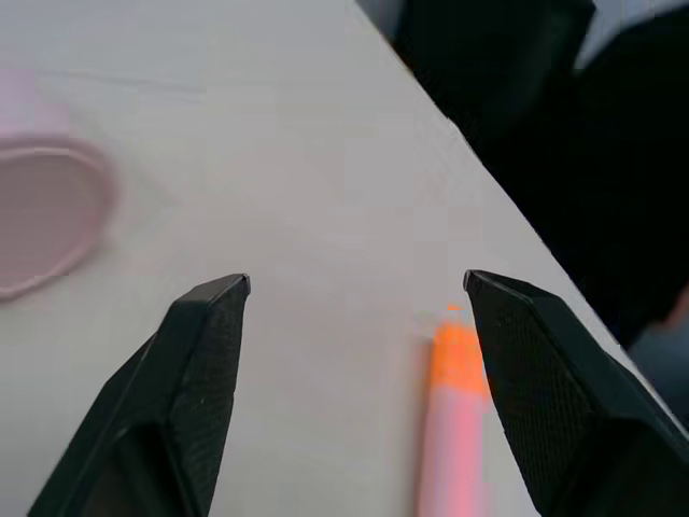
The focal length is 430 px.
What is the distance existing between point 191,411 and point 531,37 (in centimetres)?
100.5

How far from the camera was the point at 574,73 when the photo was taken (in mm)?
836

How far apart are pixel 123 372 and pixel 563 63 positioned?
99.6 centimetres

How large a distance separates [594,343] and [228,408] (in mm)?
66

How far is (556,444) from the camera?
0.064 m

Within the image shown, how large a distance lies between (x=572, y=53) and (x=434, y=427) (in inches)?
35.70

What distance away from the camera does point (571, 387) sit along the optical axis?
6.1 cm

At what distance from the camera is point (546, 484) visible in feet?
0.215

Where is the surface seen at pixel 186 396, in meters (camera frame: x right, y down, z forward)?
(-0.022, 0.020, 0.061)

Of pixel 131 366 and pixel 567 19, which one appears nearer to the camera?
pixel 131 366

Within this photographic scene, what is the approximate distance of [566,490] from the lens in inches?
2.44

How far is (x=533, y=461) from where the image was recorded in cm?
6.9

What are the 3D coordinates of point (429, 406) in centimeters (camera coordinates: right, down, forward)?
(4.1, 6.6, 18.9)

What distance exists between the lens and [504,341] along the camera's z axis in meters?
0.081

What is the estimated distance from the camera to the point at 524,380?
0.239 feet

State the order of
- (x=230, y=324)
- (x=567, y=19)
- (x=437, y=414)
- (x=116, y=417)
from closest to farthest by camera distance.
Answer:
(x=116, y=417) < (x=230, y=324) < (x=437, y=414) < (x=567, y=19)

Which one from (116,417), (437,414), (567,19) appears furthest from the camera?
(567,19)

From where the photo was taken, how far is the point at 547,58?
0.847m

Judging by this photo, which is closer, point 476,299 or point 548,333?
point 548,333

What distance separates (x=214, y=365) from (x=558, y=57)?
0.989m

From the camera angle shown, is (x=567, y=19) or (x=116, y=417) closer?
(x=116, y=417)

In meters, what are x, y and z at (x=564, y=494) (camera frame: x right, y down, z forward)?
(0.034, 0.035, 0.062)

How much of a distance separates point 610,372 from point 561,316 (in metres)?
0.013
